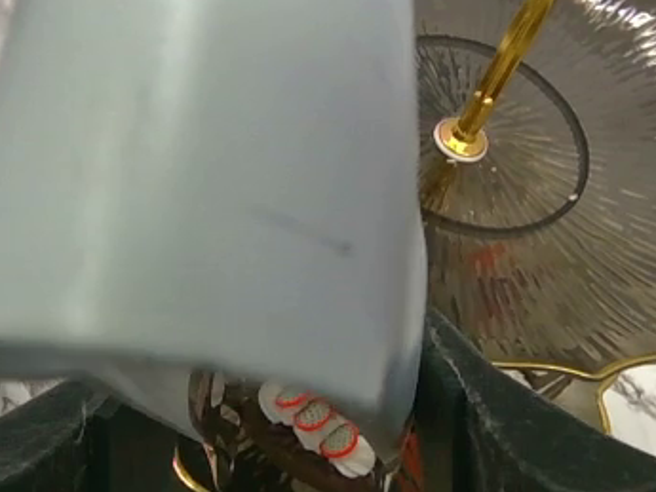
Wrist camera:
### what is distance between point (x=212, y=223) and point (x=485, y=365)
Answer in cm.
5.3 cm

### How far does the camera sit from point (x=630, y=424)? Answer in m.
0.451 m

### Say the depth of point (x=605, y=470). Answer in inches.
2.9 in

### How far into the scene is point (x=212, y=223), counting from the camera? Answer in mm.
79 mm

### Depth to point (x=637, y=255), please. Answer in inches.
7.6 in

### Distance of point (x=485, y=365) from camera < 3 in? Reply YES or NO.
NO

